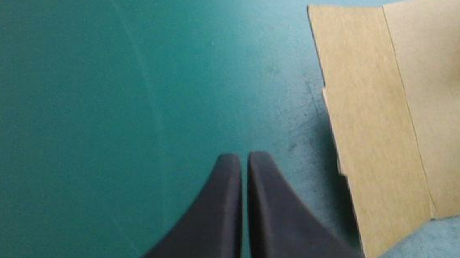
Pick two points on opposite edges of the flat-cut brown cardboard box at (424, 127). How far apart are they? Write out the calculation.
True span ~ 20.1 cm
Edges: (408, 0), (436, 218)
Apparent span = sqrt((436 - 408)**2 + (218 - 0)**2) = 220 px
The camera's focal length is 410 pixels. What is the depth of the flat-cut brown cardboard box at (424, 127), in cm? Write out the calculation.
Depth = focal length * true span / apparent span = 410 * 20.1 / 220 = 37.5 cm
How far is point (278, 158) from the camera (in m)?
0.368
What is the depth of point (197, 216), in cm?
8.2
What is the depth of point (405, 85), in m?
0.371
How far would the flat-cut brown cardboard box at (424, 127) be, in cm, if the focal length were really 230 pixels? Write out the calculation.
Depth = focal length * true span / apparent span = 230 * 20.1 / 220 = 21.0 cm
